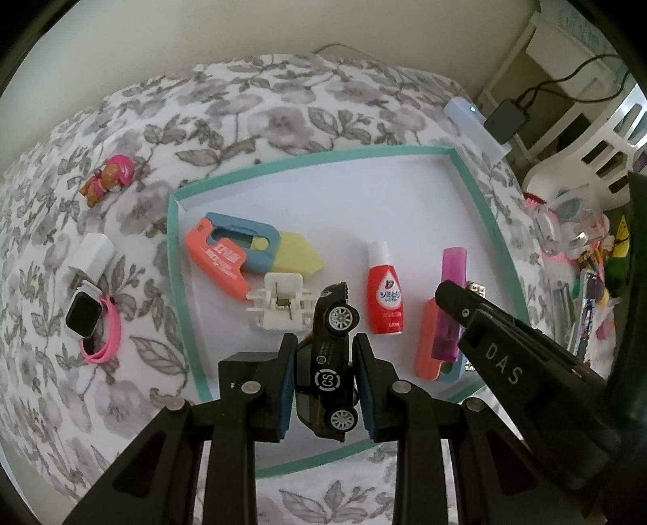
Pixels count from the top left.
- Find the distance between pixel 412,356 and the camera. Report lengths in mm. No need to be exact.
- Pixel 412,356 sits about 190 mm away.
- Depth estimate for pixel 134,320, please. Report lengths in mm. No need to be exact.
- Maybe 172 mm.
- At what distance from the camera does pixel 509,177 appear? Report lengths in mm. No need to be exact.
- The depth is 272 mm.
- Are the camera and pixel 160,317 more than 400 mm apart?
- No
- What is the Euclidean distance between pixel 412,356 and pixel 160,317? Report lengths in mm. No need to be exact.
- Best guess: 214 mm.
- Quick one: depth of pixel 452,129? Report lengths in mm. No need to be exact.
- Maybe 276 mm.
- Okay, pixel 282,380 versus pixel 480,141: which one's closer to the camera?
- Pixel 282,380, it seems.
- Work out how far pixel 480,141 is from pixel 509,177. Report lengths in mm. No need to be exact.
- roughly 70 mm
